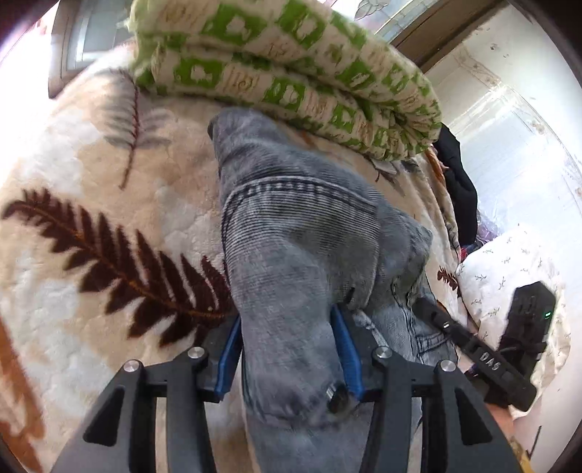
the pants near (298, 233) depth from viewpoint ... 97 mm
the folded green-and-white quilt near (291, 61) camera distance ... 167 mm
the spot at (419, 389) camera range ... 58 mm
the pants near (298, 233) / the folded green-and-white quilt near (291, 61) distance ... 181 mm
estimated depth of the spot at (298, 349) ... 79 mm
